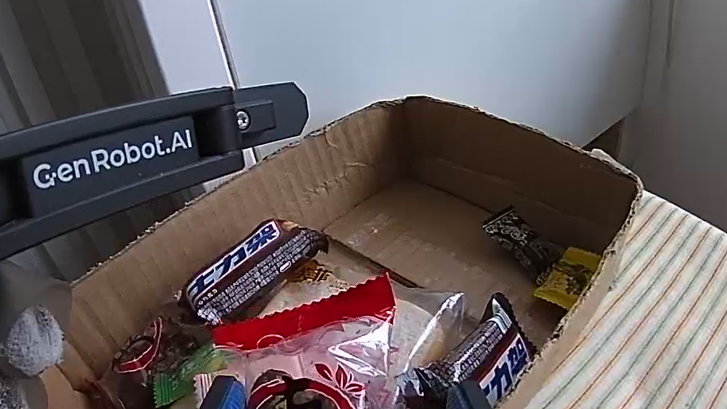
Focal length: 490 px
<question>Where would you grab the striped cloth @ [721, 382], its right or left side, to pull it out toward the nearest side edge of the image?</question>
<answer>Right.</answer>
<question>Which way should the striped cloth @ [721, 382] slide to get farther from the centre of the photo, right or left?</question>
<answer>Right.</answer>
